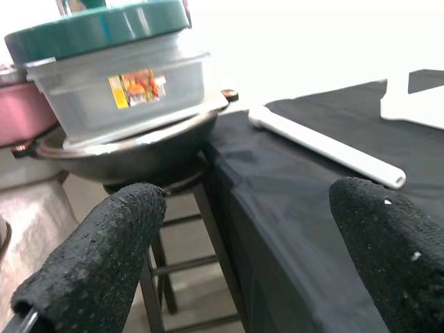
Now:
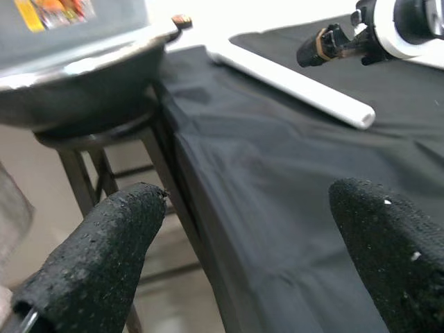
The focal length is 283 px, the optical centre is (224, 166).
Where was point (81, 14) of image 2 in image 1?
[156, 95]
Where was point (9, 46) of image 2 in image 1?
[99, 119]
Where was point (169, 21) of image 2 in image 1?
[220, 96]
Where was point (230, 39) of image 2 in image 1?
[267, 106]
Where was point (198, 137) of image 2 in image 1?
[252, 194]
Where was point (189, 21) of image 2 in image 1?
[236, 95]
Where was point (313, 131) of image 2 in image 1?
hidden
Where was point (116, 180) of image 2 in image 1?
[161, 230]
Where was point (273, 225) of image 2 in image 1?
[327, 269]
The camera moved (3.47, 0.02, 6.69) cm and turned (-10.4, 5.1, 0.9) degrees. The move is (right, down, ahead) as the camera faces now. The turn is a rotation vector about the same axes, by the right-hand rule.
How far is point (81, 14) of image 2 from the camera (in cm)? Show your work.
In image 1: (156, 95)
Lens distortion: small
With the camera's turn undone = (156, 95) rotated by (10.4, -5.1, -0.9) degrees = (121, 36)
Disparity in x = 121 - 81 = 40 px
Pixels from centre = 121 - 224 = -103 px
Depth = (focal length × move right - pixels from centre × move ahead) / disparity = (283 × 3.47 - (-103) × 6.69) / 40 = (982.01 - (-689.07)) / 40 = 1671.08 / 40 = 41.8 cm
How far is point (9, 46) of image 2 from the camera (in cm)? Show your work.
In image 1: (99, 119)
Lens distortion: small
With the camera's turn undone = (99, 119) rotated by (10.4, -5.1, -0.9) degrees = (59, 63)
Disparity in x = 59 - 9 = 50 px
Pixels from centre = 59 - 224 = -165 px
Depth = (focal length × move right - pixels from centre × move ahead) / disparity = (283 × 3.47 - (-165) × 6.69) / 50 = (982.01 - (-1103.85)) / 50 = 2085.86 / 50 = 41.7 cm
